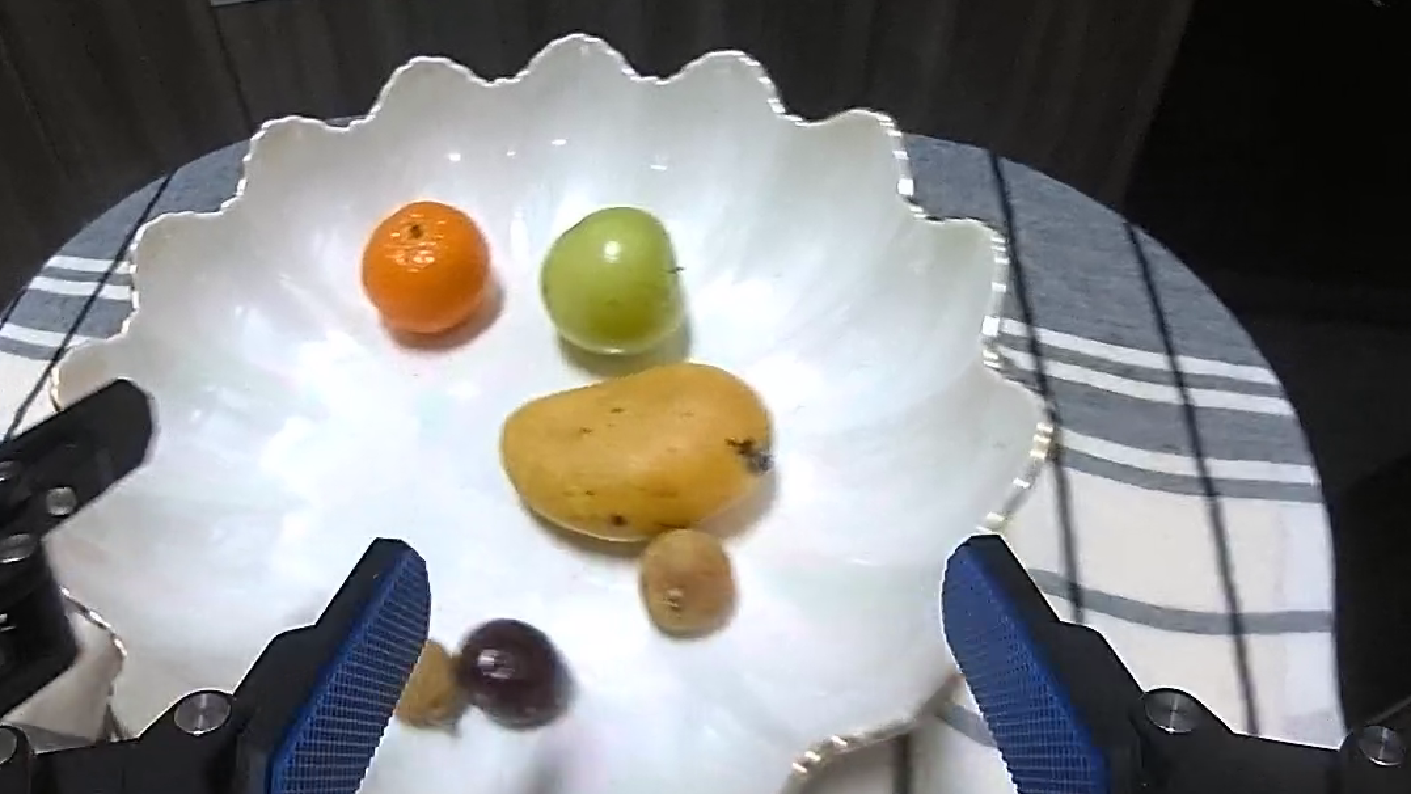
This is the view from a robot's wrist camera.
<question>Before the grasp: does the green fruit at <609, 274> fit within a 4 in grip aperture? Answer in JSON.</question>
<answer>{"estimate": true}</answer>
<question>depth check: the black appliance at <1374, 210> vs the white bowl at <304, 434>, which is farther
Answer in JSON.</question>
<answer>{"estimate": "black appliance"}</answer>
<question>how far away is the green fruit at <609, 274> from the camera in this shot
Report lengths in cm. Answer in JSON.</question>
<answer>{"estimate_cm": 24.7}</answer>
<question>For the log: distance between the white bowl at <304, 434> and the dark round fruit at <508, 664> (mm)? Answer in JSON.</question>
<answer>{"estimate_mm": 124}</answer>
